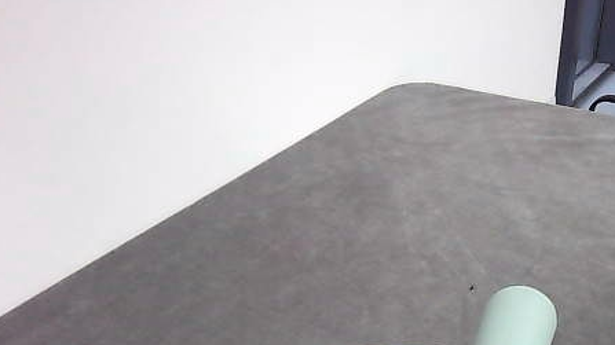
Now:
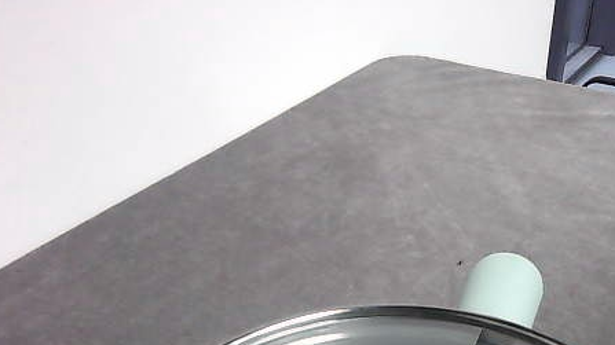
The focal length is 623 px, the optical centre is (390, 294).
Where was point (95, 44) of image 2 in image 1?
[120, 84]
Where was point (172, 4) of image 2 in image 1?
[193, 43]
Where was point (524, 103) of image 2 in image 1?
[533, 128]
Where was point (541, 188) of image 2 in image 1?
[550, 213]
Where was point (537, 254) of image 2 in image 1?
[547, 279]
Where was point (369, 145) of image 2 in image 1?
[382, 172]
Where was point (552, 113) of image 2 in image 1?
[560, 137]
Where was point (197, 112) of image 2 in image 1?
[216, 144]
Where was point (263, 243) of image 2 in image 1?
[281, 271]
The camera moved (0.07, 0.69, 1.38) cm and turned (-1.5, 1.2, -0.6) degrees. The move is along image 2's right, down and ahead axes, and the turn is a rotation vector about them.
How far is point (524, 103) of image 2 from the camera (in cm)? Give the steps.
Same point in image 1: (533, 128)
Lens distortion: small
Corrected for the turn = (533, 128) rotated by (1.5, -1.2, 0.6) degrees = (522, 113)
Disparity in y = 113 − 103 = 10 px
Pixels from centre = 113 − 294 = -181 px
Depth = (focal length × move down − pixels from centre × move ahead) / disparity = (623 × 0.69 − (-181) × 1.38) / 10 = (429.87 − (-249.78)) / 10 = 679.65 / 10 = 68.0 cm
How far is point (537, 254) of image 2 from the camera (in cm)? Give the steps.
Same point in image 1: (547, 279)
Lens distortion: small
Corrected for the turn = (547, 279) rotated by (1.5, -1.2, 0.6) degrees = (534, 264)
Disparity in y = 264 − 254 = 10 px
Pixels from centre = 264 − 294 = -30 px
Depth = (focal length × move down − pixels from centre × move ahead) / disparity = (623 × 0.69 − (-30) × 1.38) / 10 = (429.87 − (-41.4)) / 10 = 471.27 / 10 = 47.1 cm
